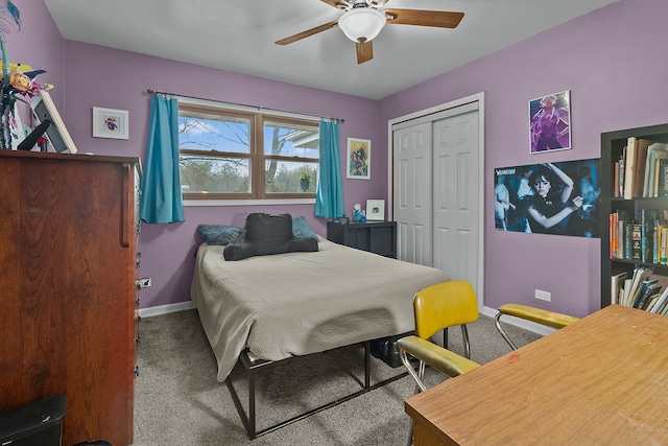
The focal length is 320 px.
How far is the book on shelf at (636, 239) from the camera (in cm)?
194.9
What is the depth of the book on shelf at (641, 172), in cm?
192.9
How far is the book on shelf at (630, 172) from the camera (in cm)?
193.0
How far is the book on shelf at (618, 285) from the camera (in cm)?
203.9
